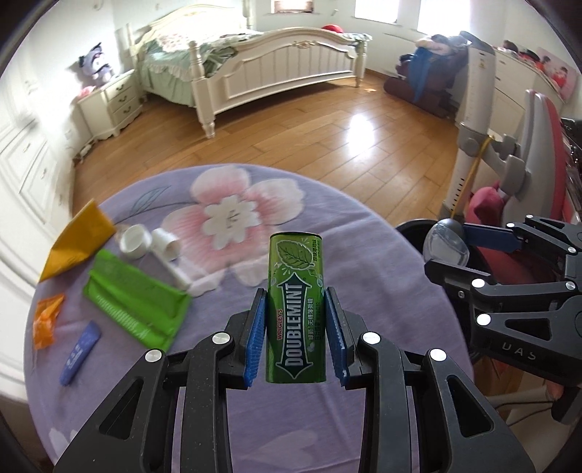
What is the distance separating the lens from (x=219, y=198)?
0.243 metres

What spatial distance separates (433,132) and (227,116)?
1.755 metres

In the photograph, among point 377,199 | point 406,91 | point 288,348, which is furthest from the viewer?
point 406,91

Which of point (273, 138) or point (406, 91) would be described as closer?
point (273, 138)

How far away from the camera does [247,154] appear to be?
1.208 meters

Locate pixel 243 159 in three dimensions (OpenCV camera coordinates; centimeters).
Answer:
(-26.9, -47.0, 118.4)

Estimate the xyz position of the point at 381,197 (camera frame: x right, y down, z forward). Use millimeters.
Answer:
(440, -224, 1022)

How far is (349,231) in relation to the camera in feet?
0.707

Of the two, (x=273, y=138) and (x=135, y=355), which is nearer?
(x=135, y=355)

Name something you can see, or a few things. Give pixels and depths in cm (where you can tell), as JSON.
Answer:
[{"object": "green pouch", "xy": [135, 302], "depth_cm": 17.4}, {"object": "green Doublemint gum can", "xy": [295, 309], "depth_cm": 10.6}, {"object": "white cap", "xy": [135, 239], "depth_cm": 20.5}, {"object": "blue sachet", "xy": [80, 346]}, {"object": "yellow packet", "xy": [76, 239]}, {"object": "orange wrapper", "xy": [46, 320]}]

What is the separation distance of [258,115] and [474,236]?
5.698 ft

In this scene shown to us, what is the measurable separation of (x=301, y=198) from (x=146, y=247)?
18.0cm

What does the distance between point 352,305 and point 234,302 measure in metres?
0.101

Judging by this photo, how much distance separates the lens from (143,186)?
25.7 cm

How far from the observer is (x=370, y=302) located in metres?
0.179

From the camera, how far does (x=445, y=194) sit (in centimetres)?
105.8

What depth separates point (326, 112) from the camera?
5.129 feet

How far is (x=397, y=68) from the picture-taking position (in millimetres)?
1731
